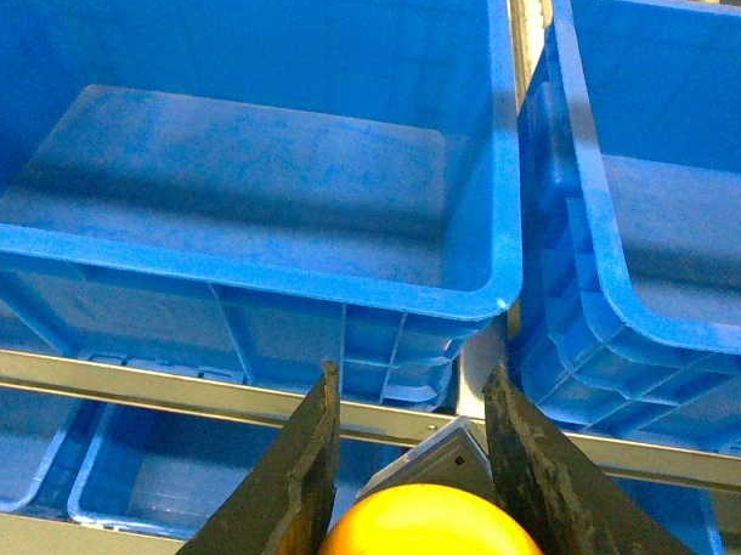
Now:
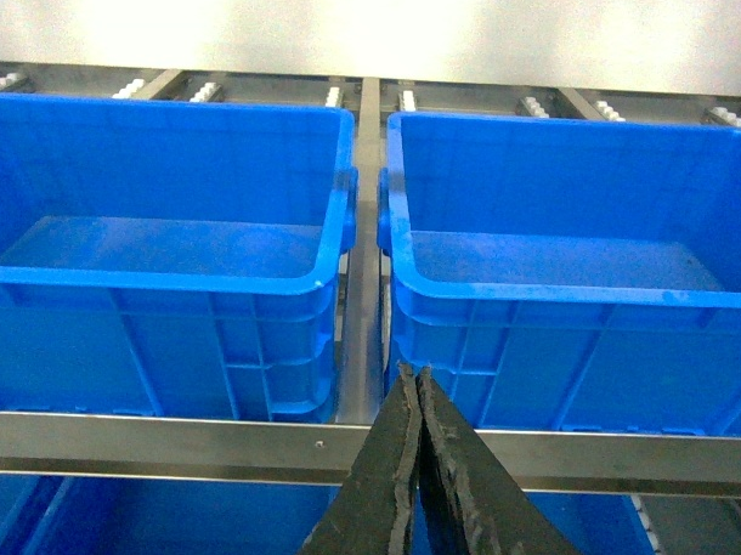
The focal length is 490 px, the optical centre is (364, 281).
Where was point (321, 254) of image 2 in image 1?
[500, 250]
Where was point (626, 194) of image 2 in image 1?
out of view
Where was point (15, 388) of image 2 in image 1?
[89, 340]
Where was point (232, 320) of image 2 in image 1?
[368, 324]
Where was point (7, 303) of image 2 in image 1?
[80, 276]
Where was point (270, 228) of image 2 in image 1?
[361, 126]
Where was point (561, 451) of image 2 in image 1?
[705, 464]
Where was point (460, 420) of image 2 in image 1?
on the gripper
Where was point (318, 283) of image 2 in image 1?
[502, 304]
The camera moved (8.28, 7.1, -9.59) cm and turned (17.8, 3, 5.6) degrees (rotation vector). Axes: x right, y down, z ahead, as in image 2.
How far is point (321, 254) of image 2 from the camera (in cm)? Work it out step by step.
In image 1: (500, 250)
Lens distortion: small
With the camera's turn undone = (500, 250) rotated by (-17.8, -3, -5.6) degrees = (479, 392)
Shift in x = 479 - 321 = 158 px
Pixels from centre = 479 - 364 = 115 px
Depth = (focal length * move right - pixels from centre * move ahead) / shift = (490 * 8.28 - 115 * (-9.59)) / 158 = (4057.2 - (-1102.85)) / 158 = 5160.05 / 158 = 32.7 cm
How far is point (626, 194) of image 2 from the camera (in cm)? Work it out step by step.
In image 1: out of view, so can't triangulate
Depth ~ 59.9 cm
